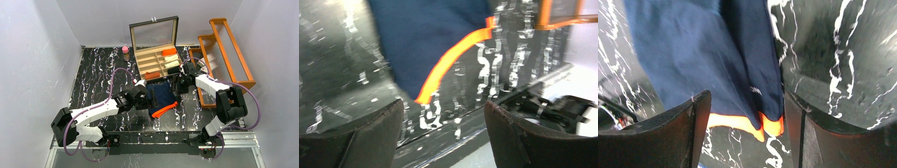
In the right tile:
if the hand moves 4 centimetres straight ahead, does it still fall short of the underwear seen at (699, 53)
yes
How far laterally do the gripper fingers have to travel to be aligned with the underwear seen at (699, 53)? Reply in plain English.
The left/right displacement of the underwear seen at (699, 53) relative to the tool tip is 4.9 centimetres left.
